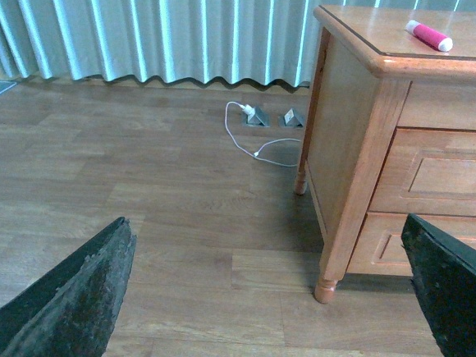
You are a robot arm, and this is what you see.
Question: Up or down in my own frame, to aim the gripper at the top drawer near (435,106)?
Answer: down

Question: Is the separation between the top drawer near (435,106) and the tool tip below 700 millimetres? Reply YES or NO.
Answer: YES

